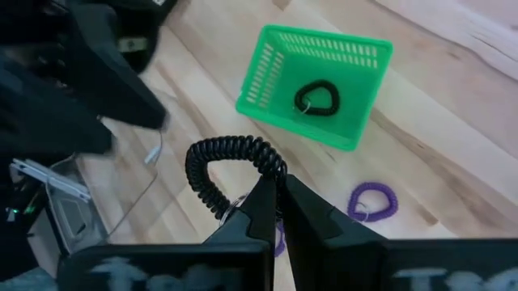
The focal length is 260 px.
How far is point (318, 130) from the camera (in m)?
0.322
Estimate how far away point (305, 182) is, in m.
0.336
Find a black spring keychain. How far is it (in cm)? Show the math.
Location: (317, 97)
Edge pixels: (295, 98), (338, 98)
Size in the image = 338 - 295 = 43 px
Actual size ≈ 5.4 cm
Distance from the camera = focal length × actual size / size in the image = 260 × 5.4 / 43 = 32.7 cm
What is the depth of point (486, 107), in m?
0.256
